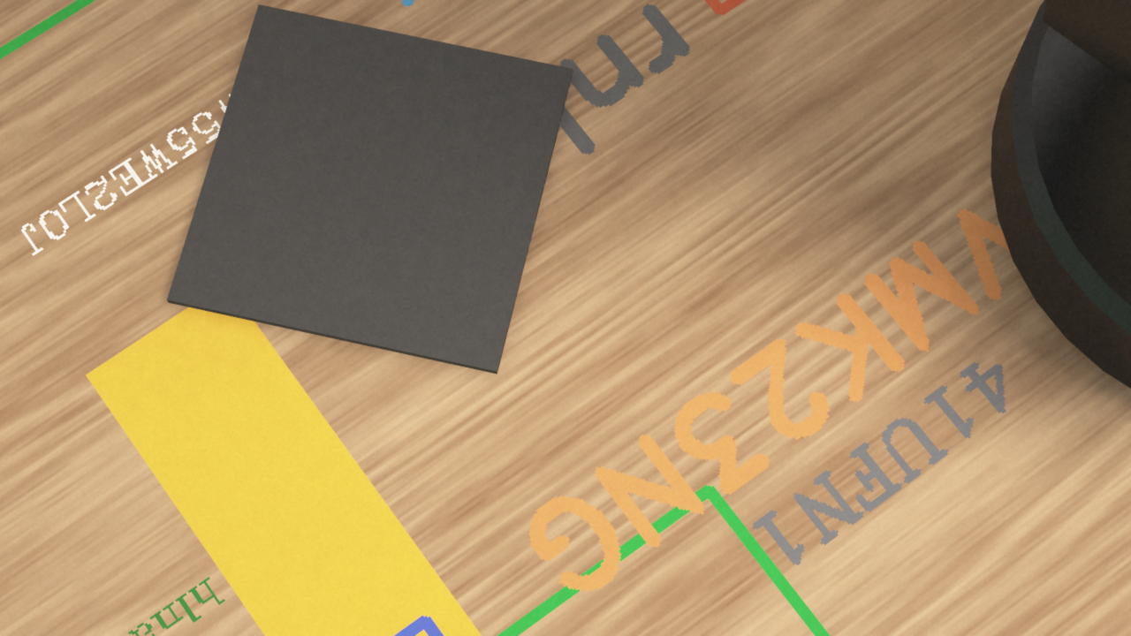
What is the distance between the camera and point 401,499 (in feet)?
1.68

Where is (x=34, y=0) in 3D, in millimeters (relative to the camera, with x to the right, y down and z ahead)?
(-142, -85, 558)

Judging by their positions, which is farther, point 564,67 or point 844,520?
point 564,67

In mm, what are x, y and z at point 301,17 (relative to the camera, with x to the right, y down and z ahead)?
(-70, -80, 553)

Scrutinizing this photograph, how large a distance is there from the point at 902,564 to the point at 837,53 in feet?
0.46

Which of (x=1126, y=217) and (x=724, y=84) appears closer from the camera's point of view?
(x=1126, y=217)

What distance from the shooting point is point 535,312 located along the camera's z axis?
528 mm

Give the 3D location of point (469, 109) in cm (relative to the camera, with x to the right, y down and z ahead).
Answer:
(-2.5, -5.5, 54.4)

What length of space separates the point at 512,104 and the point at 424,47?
29 mm

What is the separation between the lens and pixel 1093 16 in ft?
1.41

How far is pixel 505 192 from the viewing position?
53.6cm

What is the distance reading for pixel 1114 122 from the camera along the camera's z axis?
1.662 feet

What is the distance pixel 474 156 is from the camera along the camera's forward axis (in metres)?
0.54

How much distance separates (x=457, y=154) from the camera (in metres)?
0.54

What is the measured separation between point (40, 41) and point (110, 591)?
151 millimetres

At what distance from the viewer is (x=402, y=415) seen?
0.52 meters

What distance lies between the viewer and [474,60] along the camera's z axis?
549mm

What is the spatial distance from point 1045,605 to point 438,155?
190 millimetres

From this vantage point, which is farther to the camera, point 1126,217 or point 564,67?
point 564,67

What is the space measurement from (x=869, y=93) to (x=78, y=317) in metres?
0.21

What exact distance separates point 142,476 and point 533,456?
97mm
